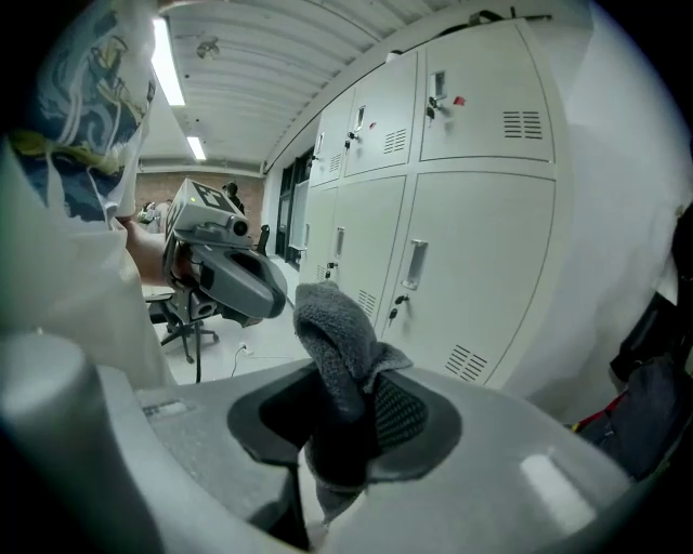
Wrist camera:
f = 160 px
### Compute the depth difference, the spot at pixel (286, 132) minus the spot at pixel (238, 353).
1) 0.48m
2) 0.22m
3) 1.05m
3

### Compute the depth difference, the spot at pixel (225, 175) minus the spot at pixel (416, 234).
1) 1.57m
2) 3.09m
2

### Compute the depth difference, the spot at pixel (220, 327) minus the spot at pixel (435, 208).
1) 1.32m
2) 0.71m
1

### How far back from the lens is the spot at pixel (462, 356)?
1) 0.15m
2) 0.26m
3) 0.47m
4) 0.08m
2

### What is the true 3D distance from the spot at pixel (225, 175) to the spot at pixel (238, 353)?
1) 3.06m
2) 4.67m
2

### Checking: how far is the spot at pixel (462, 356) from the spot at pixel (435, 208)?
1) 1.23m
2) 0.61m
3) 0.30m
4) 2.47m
3

